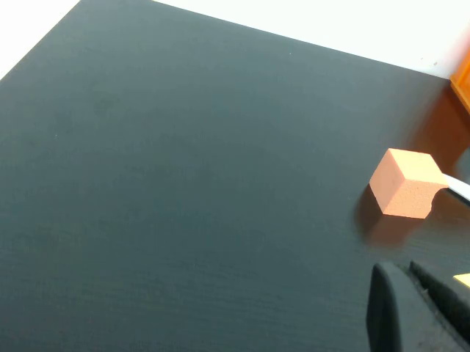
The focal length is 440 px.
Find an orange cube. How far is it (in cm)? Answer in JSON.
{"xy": [404, 184], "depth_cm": 32.9}
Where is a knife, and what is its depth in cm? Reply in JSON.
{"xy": [459, 188], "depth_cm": 39.7}
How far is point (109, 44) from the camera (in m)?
0.46
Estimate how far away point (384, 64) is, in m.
0.58
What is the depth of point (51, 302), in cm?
23.3
